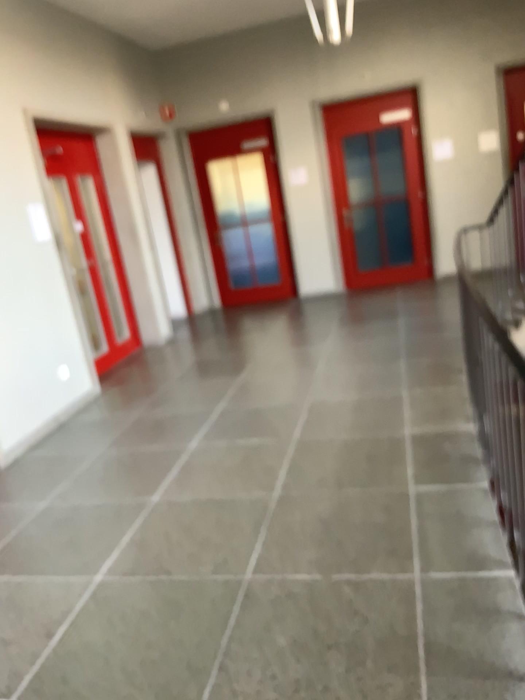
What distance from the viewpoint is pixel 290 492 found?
10.2 ft

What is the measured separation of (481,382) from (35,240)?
3.67 m

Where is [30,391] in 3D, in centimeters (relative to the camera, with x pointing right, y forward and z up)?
(-178, 452, -33)

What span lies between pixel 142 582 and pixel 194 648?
0.50m

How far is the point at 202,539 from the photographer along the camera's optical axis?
280cm

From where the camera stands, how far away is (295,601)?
2.28m

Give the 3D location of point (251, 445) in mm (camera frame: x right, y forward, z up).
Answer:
(-75, 3725, -613)

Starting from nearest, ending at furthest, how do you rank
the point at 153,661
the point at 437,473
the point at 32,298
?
the point at 153,661 → the point at 437,473 → the point at 32,298

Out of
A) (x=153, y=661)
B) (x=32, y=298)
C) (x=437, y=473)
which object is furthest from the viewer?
(x=32, y=298)

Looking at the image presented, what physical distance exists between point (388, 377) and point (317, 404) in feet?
2.20

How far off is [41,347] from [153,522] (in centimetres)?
229

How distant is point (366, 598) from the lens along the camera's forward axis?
2.23 m

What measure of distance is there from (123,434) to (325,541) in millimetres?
2109

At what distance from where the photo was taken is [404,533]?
258 centimetres

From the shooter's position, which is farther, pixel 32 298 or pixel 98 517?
pixel 32 298

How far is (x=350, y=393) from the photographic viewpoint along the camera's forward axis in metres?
4.30

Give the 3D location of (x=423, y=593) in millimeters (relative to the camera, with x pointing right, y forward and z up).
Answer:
(596, 2207, -912)

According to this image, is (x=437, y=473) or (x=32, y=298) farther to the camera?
(x=32, y=298)

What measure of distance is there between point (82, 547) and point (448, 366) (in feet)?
9.70

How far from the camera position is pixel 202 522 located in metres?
2.94

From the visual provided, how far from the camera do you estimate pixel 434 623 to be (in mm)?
2062

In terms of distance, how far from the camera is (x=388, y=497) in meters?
2.88
